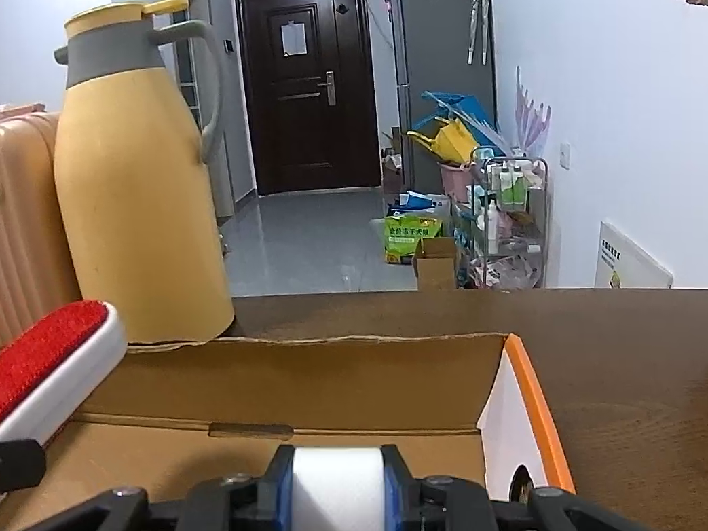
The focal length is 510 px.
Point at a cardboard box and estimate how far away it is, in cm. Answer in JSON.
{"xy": [436, 263], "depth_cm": 203.5}
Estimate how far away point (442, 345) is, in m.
0.28
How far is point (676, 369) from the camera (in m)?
0.34
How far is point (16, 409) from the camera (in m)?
0.17
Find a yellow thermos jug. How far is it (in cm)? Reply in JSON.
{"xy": [130, 159], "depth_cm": 35.9}
